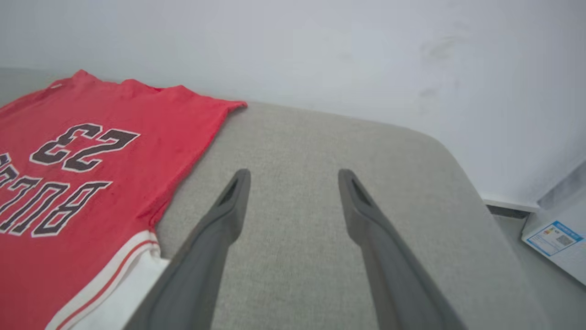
How far do you reckon the garment at (91,174) is from the point at (108,209), in millimetres? Roughly is fine.
57 millimetres
Please tell me whether the garment at (91,174) or the point at (91,297) is farther from the camera.
the garment at (91,174)
Does the point at (545,195) fall at a range of less than 410 millimetres from the camera? True or false?
false
How far into the scene is the point at (248,244), counting from the camera, in millimetres? Roughly is fine.
205 millimetres
What depth does the camera see the point at (92,223) at, in millimetres? Roughly is fine.
200 millimetres
Estimate the camera's range to the point at (95,81). Give it in millimetres. Roughly is fine.
424 millimetres
What is the true 3D distance from the point at (92,223) to the point at (95,81), in millimetres? Roughly is fine.
369 millimetres
What's the distance to the point at (108,209) from the camera position, in millimetres? Roughly is fine.
211 millimetres
